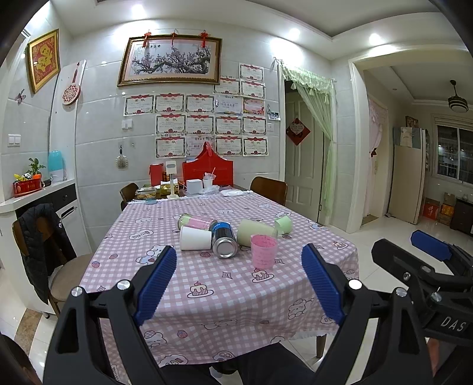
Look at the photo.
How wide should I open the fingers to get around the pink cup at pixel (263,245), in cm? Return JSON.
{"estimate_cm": 5.9}
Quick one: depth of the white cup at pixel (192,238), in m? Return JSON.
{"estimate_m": 0.480}
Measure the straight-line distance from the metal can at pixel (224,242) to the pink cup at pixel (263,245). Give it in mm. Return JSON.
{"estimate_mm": 98}
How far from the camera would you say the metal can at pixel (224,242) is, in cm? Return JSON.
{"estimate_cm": 44.8}
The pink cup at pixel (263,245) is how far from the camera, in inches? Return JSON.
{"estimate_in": 16.8}
